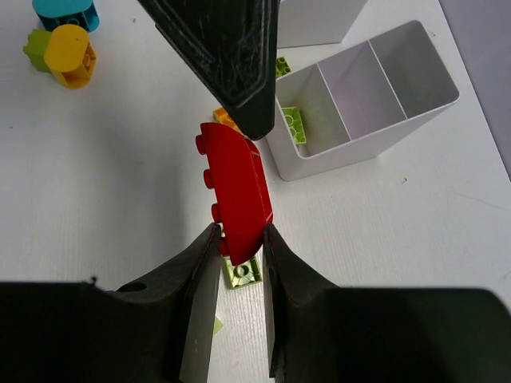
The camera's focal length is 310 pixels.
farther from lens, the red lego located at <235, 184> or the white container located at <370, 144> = The white container
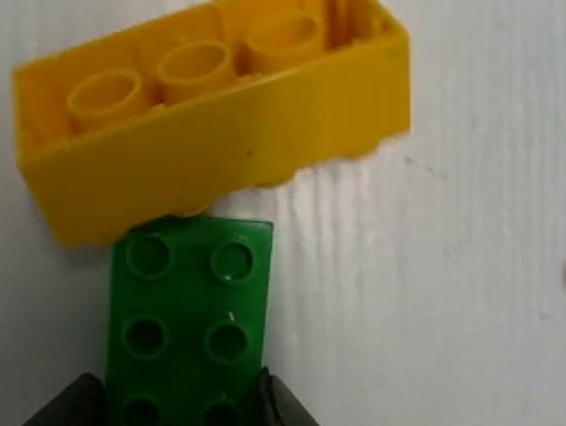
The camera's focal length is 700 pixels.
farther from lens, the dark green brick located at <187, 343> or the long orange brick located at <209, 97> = The dark green brick
